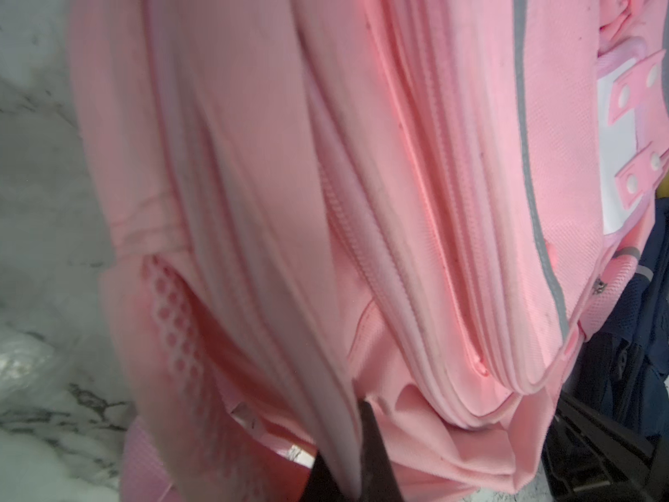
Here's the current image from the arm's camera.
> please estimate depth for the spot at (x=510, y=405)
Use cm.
Depth: 13 centimetres.
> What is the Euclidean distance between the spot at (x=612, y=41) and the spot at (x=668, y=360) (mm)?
I get 447 millimetres.
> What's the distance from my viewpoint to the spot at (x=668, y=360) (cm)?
36 centimetres, roughly.
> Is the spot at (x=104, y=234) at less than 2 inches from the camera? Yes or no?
No
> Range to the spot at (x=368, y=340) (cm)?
Somewhere near 10 centimetres.
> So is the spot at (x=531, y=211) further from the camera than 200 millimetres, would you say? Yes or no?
No
